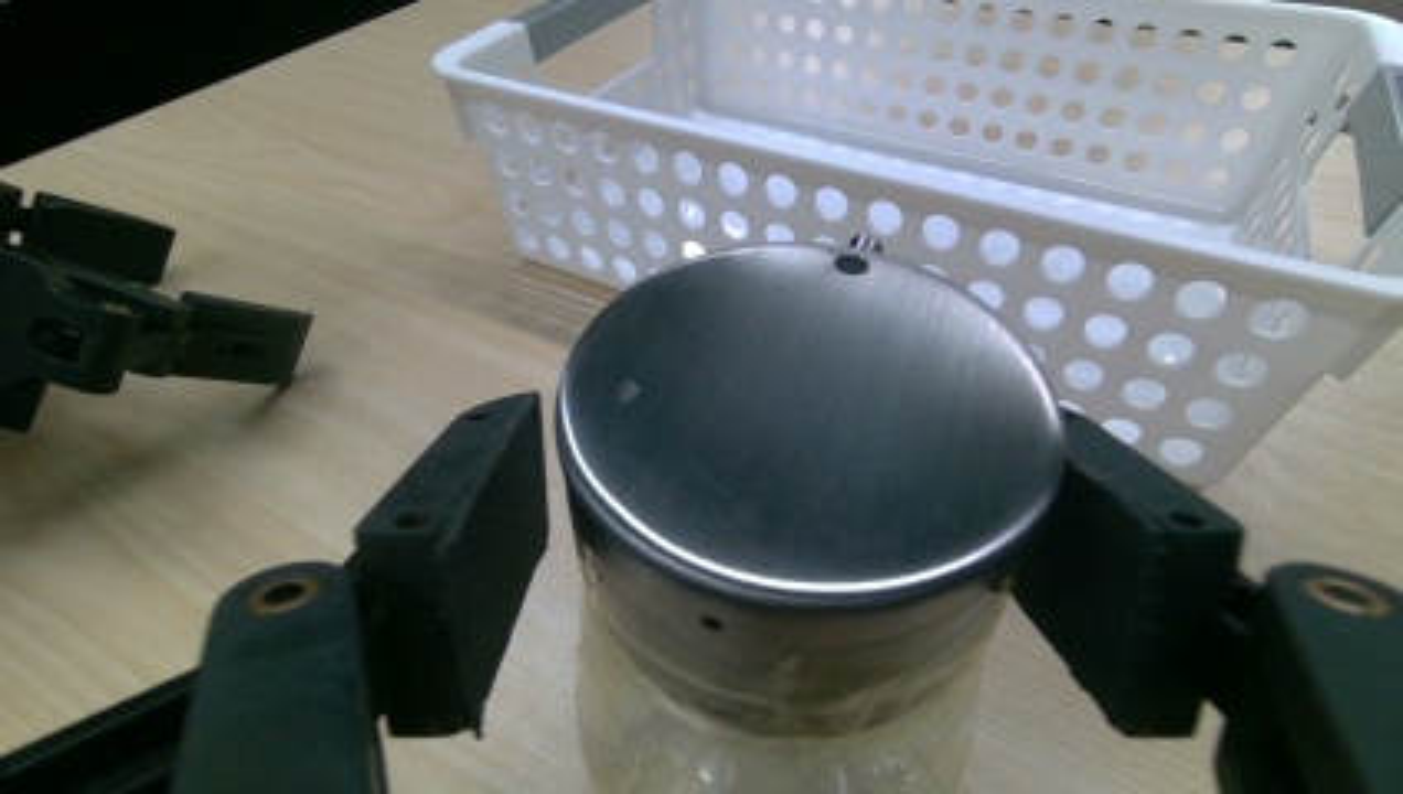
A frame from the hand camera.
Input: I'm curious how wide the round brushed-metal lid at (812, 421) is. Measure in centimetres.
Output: 4.3 centimetres
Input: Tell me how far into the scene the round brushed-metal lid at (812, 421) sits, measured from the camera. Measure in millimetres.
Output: 62 millimetres
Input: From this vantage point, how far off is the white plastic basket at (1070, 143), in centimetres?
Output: 29.0 centimetres
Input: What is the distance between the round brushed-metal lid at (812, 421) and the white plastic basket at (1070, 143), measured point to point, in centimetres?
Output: 28.9 centimetres
